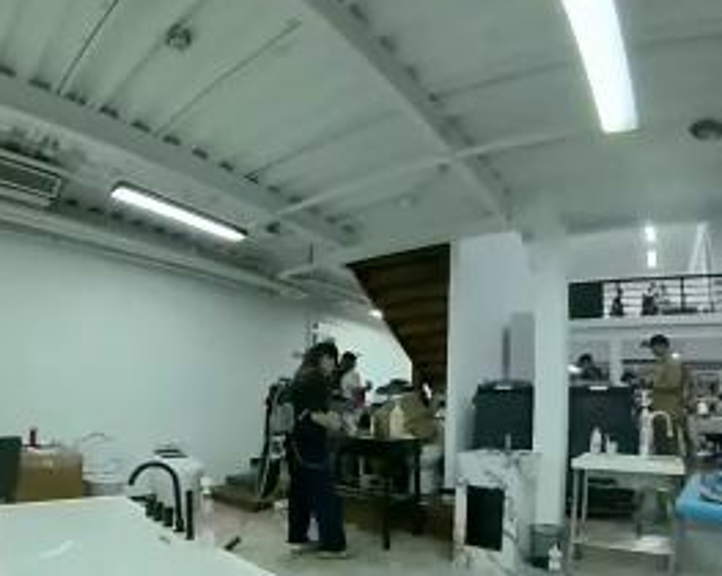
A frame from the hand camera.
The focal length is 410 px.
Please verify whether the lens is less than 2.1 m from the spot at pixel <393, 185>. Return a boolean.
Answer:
false
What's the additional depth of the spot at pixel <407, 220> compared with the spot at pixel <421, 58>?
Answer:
1.83 m
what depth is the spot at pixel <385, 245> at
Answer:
4.06 m
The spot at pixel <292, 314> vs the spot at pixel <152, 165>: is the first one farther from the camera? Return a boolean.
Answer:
true
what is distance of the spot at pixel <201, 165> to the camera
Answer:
3.19 m
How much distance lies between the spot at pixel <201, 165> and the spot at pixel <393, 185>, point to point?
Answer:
1.49 m
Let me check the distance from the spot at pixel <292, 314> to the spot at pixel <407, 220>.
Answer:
2.48 m
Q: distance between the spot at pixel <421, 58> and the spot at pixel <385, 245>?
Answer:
2.04 m
